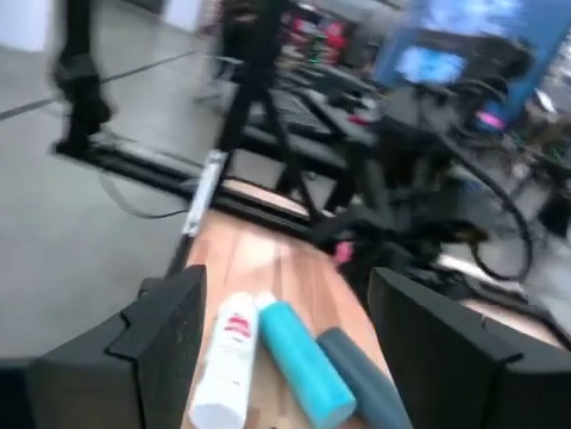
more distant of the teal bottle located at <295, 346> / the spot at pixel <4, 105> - The spot at pixel <4, 105>.
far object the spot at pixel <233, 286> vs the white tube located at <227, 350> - The spot at pixel <233, 286>.
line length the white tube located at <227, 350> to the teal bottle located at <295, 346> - 3.4 in.
